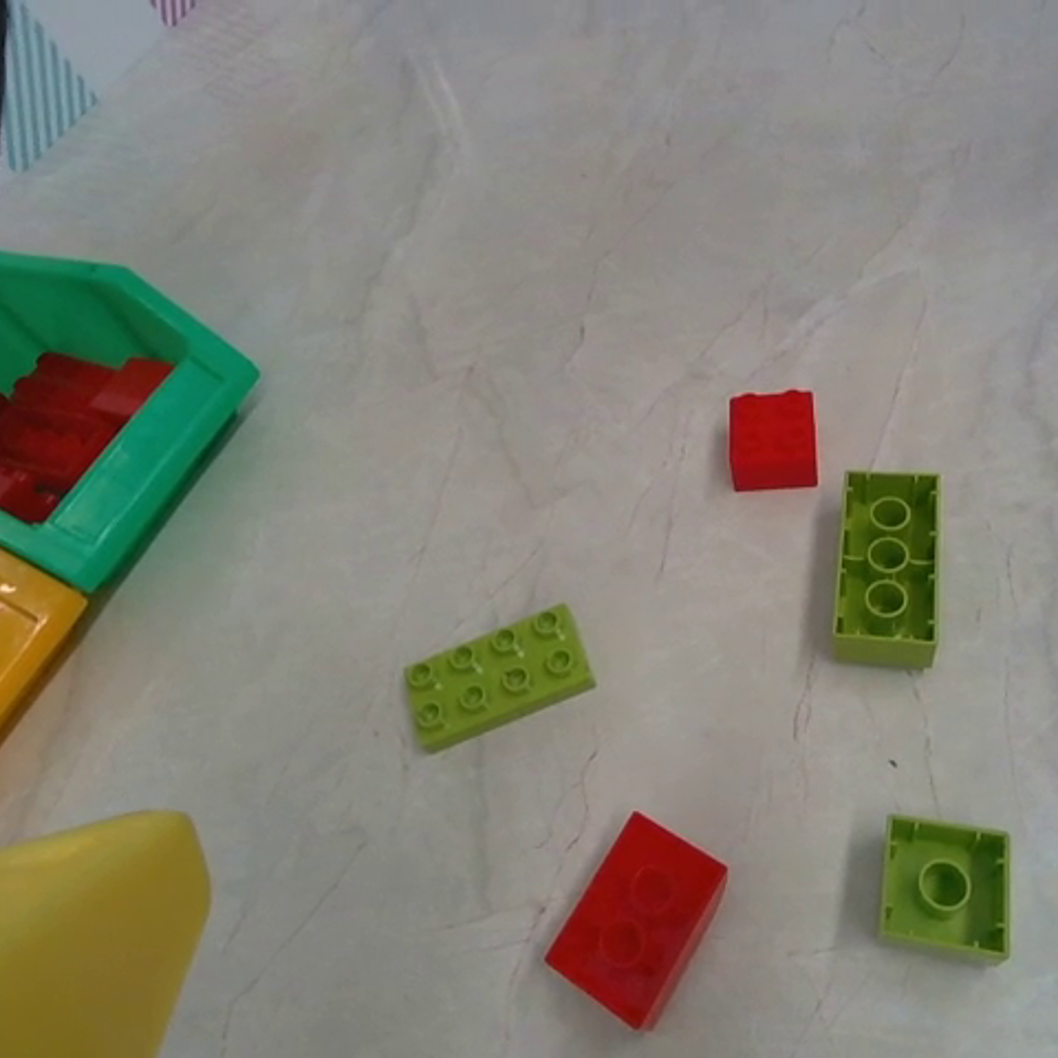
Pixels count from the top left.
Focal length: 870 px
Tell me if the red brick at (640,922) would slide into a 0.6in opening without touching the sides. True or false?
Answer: False.
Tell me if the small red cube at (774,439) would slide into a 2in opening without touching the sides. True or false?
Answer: True.
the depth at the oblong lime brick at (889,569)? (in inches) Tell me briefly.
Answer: About 11.0in from the camera.
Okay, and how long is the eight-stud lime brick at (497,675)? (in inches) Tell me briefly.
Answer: I'd say 2.5in.
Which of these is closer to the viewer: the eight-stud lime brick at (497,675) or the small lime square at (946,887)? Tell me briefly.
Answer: the small lime square
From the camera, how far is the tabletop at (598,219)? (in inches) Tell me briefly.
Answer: Its depth is about 17.2in.
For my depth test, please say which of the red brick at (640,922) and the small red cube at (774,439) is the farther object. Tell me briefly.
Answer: The small red cube, I'd say.
